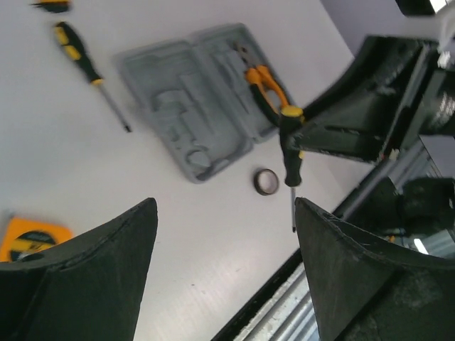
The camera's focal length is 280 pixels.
Camera's-eye view: which sideways move, right or left, would carry the gripper clear of the tape measure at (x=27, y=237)?
Answer:
right
After spinning the image half a turn, is the tape measure on the right-hand side?
Answer:
yes
